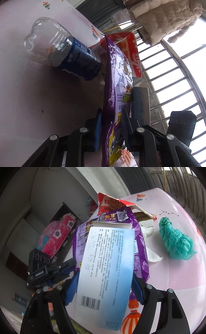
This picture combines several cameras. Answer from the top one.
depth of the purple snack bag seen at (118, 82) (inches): 5.0
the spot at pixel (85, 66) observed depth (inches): 6.1
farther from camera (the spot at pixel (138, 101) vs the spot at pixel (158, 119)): spot at pixel (158, 119)
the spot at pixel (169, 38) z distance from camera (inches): 37.9
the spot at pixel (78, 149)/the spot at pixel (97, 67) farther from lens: spot at pixel (97, 67)
